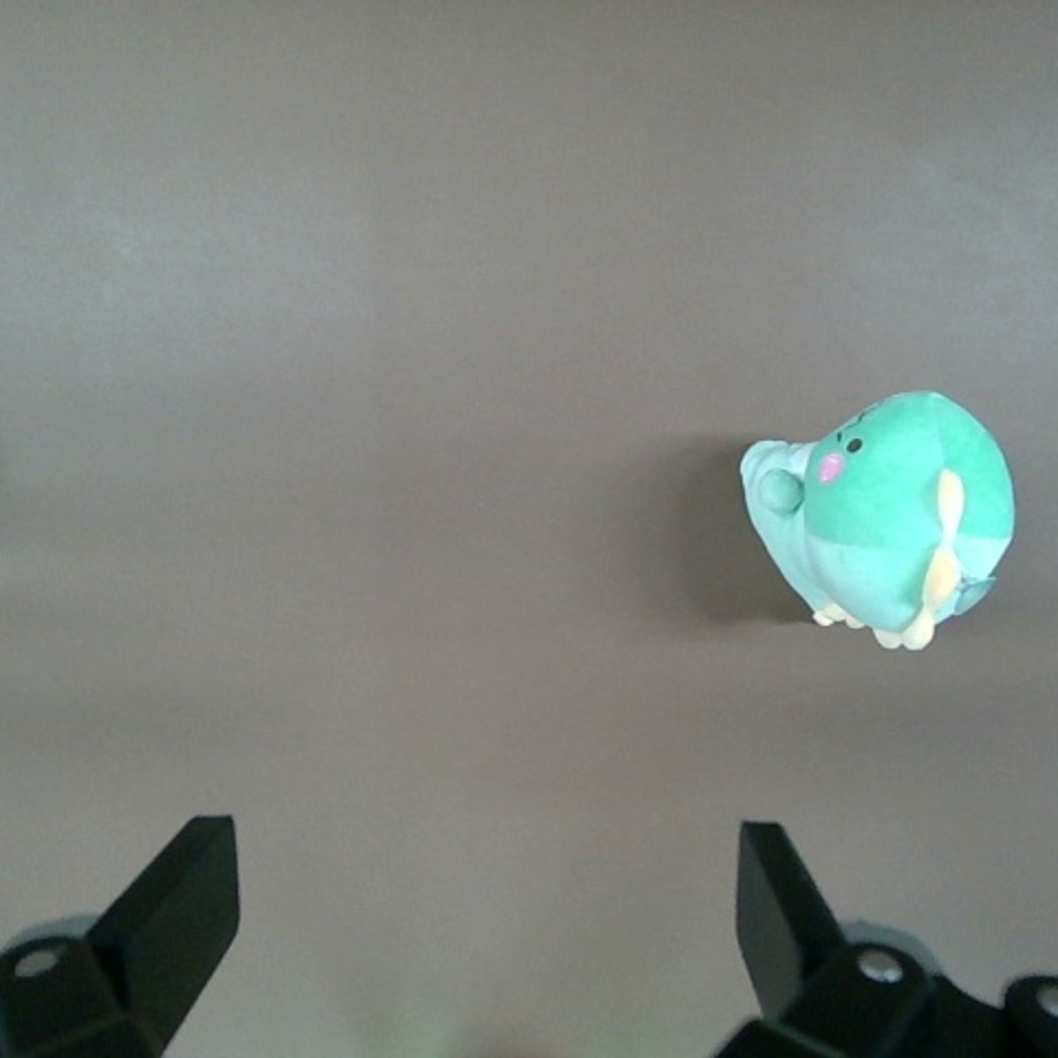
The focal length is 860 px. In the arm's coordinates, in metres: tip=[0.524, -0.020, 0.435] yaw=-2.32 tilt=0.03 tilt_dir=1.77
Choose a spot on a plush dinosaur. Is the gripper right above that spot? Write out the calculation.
Plush dinosaur: pixel (887, 516)
Spot straight below the gripper: (542, 529)
Offset right in the picture ≈ 0.175 m
Offset up in the picture ≈ 0.028 m
Picture right, in the arm's axes = (cos(yaw), sin(yaw)) = (cos(-2.32), sin(-2.32)) = (-0.681, -0.732)
Picture up, in the arm's axes = (-sin(yaw), cos(yaw)) = (0.732, -0.681)
Move = offset right × picture right + offset up × picture up = 0.175 × (-0.681, -0.732) + 0.028 × (0.732, -0.681) = (-0.099, -0.147) m
Target = tip + move = (0.524, -0.020) + (-0.099, -0.147) = (0.425, -0.167) m
Length of the move = √((-0.099)² + (-0.147)²) = 0.177 m
Lined up (within 0.02 m)? 0.177 ≥ 0.02, so no
